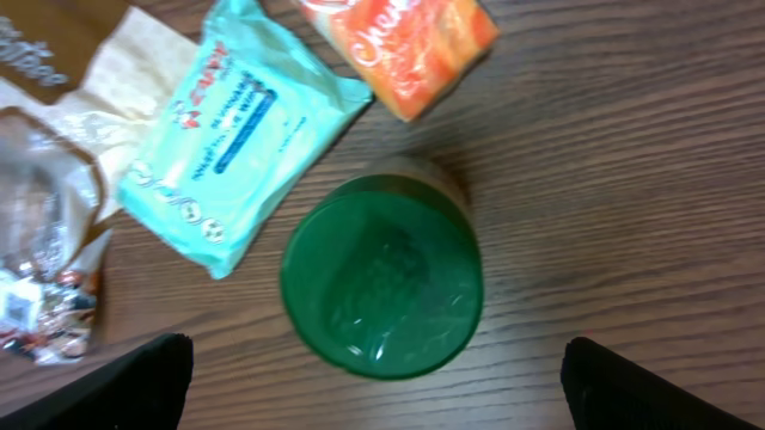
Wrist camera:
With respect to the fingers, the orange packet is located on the right.
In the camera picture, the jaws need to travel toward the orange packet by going up.
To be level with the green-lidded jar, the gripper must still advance 3.1cm.
